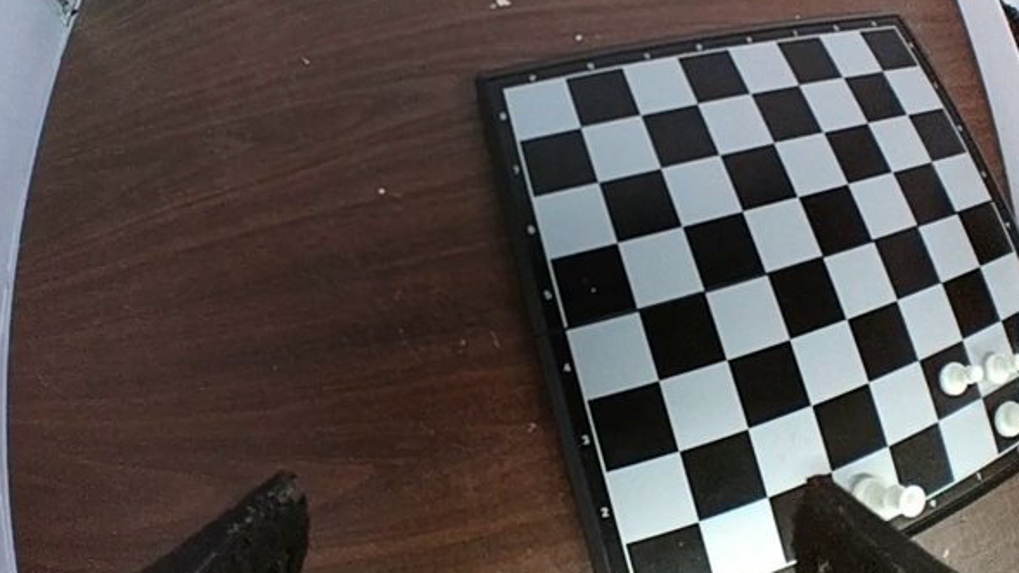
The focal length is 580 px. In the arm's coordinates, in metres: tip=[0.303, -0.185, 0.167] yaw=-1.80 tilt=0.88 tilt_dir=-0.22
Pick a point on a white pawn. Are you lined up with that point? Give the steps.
White pawn: at (955, 378)
Going straight down, the gripper lands at: (556, 496)
Gap right in the image ≈ 0.189 m
Gap up in the image ≈ 0.038 m
Image right, in the arm's axes = (cos(yaw), sin(yaw)) = (cos(-1.80), sin(-1.80)) = (-0.227, -0.974)
Image up, in the arm's axes = (-sin(yaw), cos(yaw)) = (0.974, -0.227)
Move = gap right × image right + gap up × image up = 0.189 × (-0.227, -0.974) + 0.038 × (0.974, -0.227) = (-0.006, -0.193) m
Target = tip + move = (0.303, -0.185) + (-0.006, -0.193) = (0.297, -0.378) m
Length of the move = √((-0.006)² + (-0.193)²) = 0.193 m
Lined up (within 0.02 m)? 0.193 ≥ 0.02, so no
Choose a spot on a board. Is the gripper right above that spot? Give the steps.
Board: at (763, 236)
Going straight down, the gripper lands at: (556, 496)
Gap right in the image ≈ 0.097 m
Gap up in the image ≈ 0.115 m
Image right, in the arm's axes = (cos(yaw), sin(yaw)) = (cos(-1.80), sin(-1.80)) = (-0.227, -0.974)
Image up, in the arm's axes = (-sin(yaw), cos(yaw)) = (0.974, -0.227)
Move = gap right × image right + gap up × image up = 0.097 × (-0.227, -0.974) + 0.115 × (0.974, -0.227) = (0.090, -0.121) m
Target = tip + move = (0.303, -0.185) + (0.090, -0.121) = (0.393, -0.306) m
Length of the move = √(0.090² + (-0.121)²) = 0.151 m
Lined up (within 0.02 m)? 0.151 ≥ 0.02, so no
